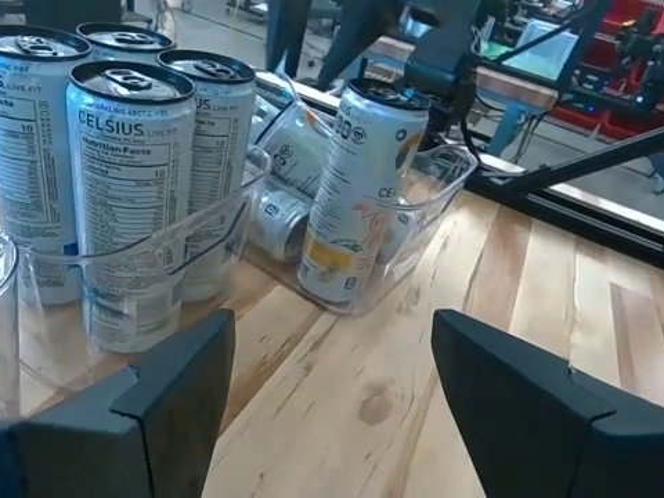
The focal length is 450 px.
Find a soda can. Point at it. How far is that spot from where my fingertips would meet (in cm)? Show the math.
Where the fingertips would meet: pixel (340, 331), depth ≈ 11.0 cm
Soda can: pixel (383, 111), depth ≈ 24.8 cm
Ahead = object depth − fingertip depth = 24.8 − 11.0 = 13.8 cm
Right of the fingertips ≈ 3.7 cm
Down from the fingertips ≈ -9.8 cm
Total distance = √(ahead² + right² + down²) = √(13.8² + 3.7² + (-9.8)²) = 17.3 cm
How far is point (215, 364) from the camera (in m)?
0.09
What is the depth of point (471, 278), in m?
0.42
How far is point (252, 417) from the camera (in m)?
0.26
